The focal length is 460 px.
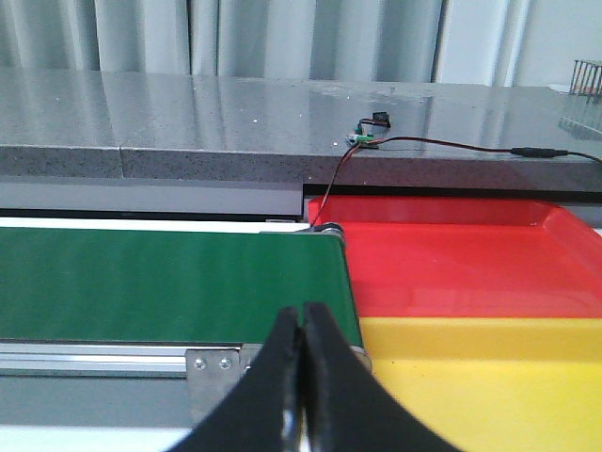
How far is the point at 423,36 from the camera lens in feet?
3.862

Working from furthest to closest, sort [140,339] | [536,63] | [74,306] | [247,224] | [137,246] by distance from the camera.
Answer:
[536,63]
[247,224]
[137,246]
[74,306]
[140,339]

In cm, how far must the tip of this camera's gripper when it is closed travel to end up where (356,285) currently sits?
36.0

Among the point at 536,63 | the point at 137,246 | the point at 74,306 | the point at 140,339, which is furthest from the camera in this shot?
the point at 536,63

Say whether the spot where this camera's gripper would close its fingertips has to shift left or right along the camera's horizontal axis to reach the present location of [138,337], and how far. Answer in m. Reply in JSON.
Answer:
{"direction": "left", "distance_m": 0.103}

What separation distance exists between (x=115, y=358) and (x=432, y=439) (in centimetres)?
26.8

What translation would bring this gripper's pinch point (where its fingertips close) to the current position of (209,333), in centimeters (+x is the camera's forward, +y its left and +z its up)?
(17.9, 6.0, -4.4)

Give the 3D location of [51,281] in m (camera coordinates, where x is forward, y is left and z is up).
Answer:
(0.344, 0.182, -0.049)

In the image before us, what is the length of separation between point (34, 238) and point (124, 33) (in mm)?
936

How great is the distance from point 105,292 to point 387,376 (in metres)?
0.219

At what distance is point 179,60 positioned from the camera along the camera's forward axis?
1.177 meters

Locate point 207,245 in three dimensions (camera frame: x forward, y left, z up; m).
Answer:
(0.398, 0.078, -0.026)

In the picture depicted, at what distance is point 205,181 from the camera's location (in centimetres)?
58.2

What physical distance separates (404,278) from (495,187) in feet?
0.622

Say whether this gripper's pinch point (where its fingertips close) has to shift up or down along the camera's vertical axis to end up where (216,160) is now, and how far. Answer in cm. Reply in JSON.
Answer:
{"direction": "up", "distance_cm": 9.8}

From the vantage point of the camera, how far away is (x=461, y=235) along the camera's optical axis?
58.0 cm

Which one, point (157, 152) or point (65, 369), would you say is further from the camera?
point (157, 152)

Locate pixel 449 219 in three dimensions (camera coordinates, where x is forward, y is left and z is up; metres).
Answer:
(0.603, -0.196, -0.006)

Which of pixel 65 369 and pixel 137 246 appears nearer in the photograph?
pixel 65 369

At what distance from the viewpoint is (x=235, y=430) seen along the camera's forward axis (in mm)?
65

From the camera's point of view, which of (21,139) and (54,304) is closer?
(54,304)

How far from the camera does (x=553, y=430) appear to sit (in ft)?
1.037

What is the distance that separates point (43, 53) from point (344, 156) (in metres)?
1.016

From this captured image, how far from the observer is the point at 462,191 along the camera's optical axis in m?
0.601

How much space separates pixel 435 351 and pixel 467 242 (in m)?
0.225

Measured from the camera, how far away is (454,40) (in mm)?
1146

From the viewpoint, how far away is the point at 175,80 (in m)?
1.034
